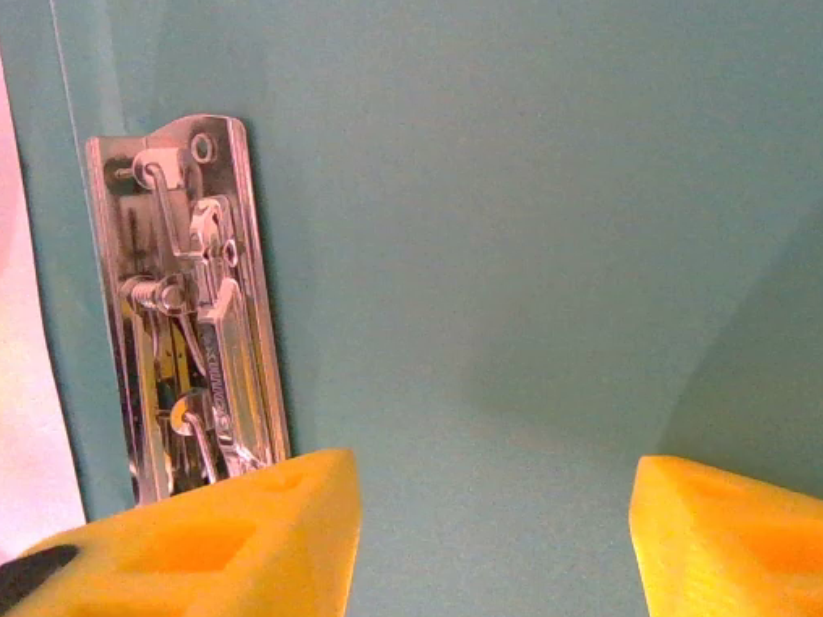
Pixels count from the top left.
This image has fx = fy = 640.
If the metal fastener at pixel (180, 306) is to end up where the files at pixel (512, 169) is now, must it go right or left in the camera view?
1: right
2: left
1

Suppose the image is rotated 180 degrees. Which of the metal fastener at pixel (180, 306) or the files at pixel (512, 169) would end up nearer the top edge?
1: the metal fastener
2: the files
1

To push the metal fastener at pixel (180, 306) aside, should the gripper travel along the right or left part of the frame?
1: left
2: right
1

